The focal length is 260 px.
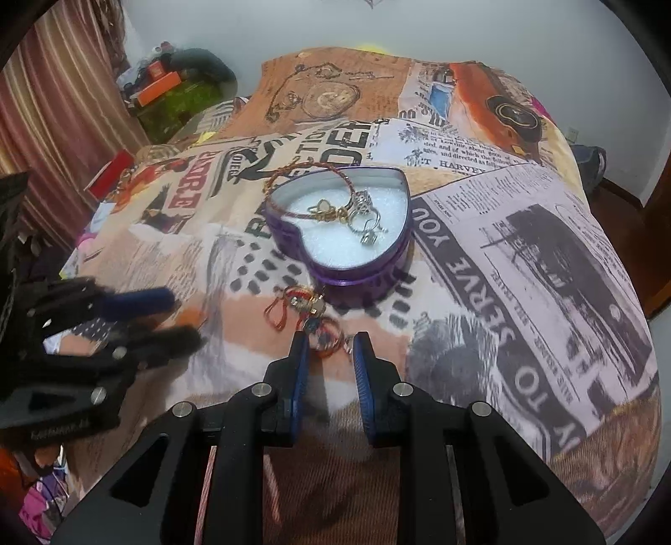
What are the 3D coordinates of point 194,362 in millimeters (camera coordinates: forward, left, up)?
(125, 73, -47)

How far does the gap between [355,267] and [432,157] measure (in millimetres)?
168

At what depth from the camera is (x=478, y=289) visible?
138 mm

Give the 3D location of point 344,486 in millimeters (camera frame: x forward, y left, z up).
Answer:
(74, -7, -79)

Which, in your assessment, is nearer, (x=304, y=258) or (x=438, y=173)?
(x=304, y=258)

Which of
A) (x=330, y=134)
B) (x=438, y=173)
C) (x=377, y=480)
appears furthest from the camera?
(x=330, y=134)

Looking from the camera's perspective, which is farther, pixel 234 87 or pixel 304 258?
pixel 234 87

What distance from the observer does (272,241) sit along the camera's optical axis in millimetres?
192

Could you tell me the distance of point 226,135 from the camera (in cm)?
48.9

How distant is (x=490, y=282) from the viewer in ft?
0.455

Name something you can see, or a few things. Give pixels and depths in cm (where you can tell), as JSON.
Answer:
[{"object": "braided red-and-gold bracelet", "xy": [310, 176]}, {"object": "purple heart-shaped tin", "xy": [342, 226], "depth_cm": 15.8}, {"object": "ring", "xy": [328, 334]}]

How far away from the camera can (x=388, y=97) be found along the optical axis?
1.346 feet

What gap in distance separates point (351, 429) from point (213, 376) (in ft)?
0.245

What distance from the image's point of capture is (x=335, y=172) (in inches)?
7.08

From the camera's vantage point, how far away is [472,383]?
10.7 centimetres

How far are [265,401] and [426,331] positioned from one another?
0.095 metres

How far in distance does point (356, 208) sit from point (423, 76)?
2.114 feet

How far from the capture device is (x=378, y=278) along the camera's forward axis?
0.136 metres
